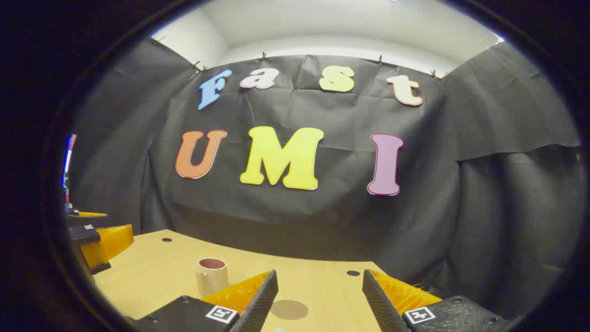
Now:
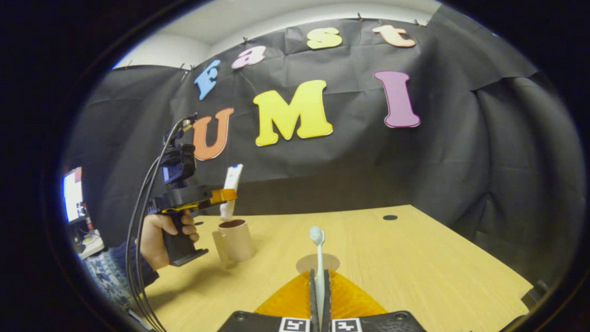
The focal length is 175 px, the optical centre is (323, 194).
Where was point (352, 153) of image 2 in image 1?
[329, 210]
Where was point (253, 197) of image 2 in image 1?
[226, 230]
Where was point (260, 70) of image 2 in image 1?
[265, 99]
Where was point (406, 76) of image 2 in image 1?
[400, 142]
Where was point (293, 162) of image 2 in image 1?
[272, 208]
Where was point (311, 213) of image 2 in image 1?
[280, 257]
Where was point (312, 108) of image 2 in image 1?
[303, 158]
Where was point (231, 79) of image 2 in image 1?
[234, 97]
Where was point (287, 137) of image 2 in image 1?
[272, 182]
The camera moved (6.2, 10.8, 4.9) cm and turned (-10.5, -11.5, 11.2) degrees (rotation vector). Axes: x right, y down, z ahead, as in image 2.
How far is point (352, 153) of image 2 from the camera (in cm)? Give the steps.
In image 1: (329, 210)
Lens distortion: too large to triangulate
Depth by eye ≈ 67.3 cm
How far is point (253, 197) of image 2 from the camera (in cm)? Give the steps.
In image 1: (226, 230)
Lens distortion: too large to triangulate
Depth by eye ≈ 78.6 cm
